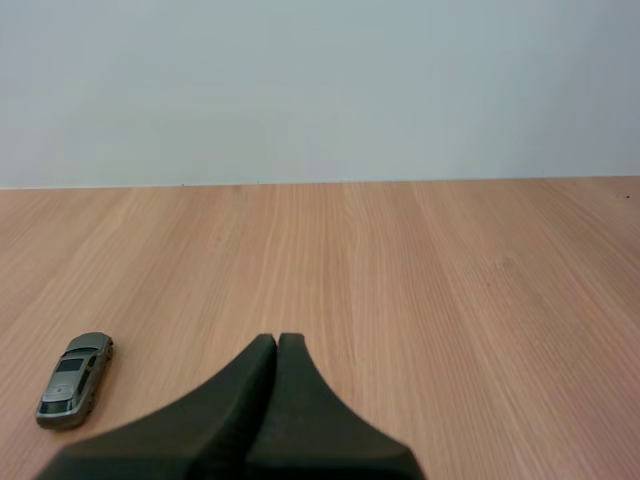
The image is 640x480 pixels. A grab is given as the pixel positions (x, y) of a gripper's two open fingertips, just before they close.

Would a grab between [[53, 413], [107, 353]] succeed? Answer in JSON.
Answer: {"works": false, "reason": "too_narrow"}

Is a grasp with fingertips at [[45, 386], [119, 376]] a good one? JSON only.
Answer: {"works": true}

